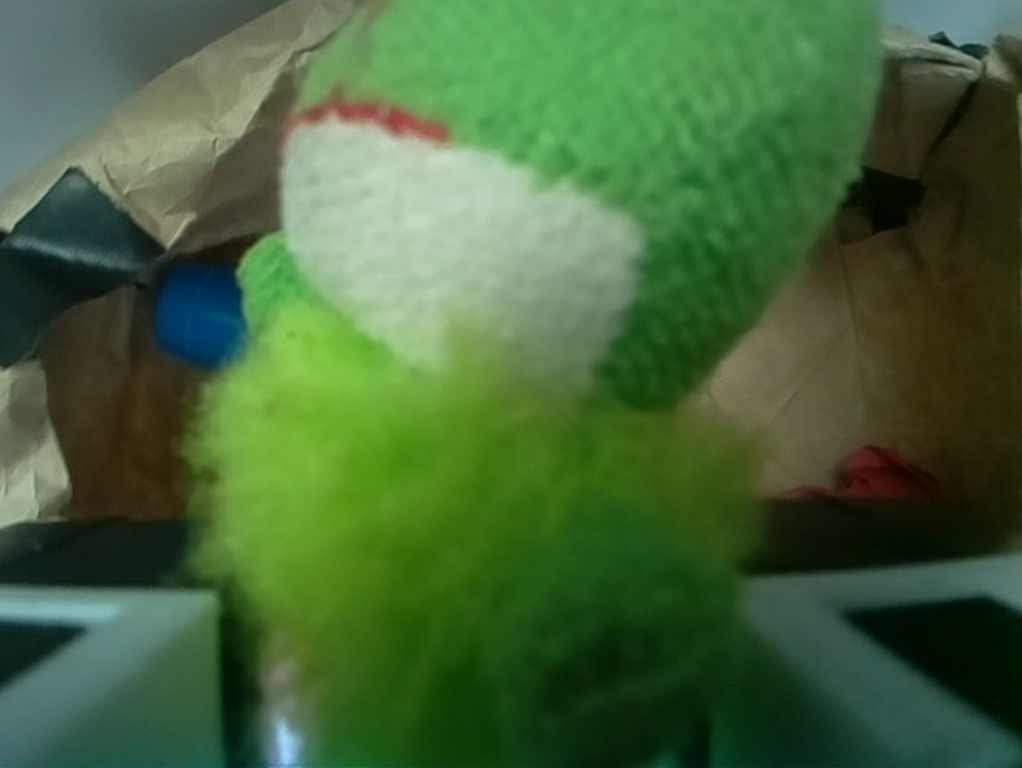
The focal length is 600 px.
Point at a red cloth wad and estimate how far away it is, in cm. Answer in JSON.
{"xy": [874, 474], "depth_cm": 16.1}
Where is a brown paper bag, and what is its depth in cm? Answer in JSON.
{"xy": [125, 174], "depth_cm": 11.0}
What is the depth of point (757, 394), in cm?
20.1
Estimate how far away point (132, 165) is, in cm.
11.1
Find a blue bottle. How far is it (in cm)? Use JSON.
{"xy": [201, 315], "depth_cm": 19.0}
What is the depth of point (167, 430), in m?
0.216
